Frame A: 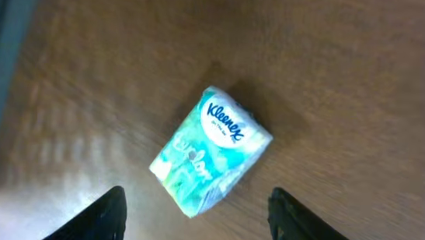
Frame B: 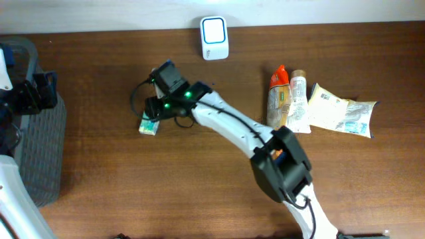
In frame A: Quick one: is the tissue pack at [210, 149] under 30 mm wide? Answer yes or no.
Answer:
no
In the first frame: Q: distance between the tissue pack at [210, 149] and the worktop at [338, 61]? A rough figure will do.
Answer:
approximately 97 mm
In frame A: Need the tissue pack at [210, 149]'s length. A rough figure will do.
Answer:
approximately 74 mm
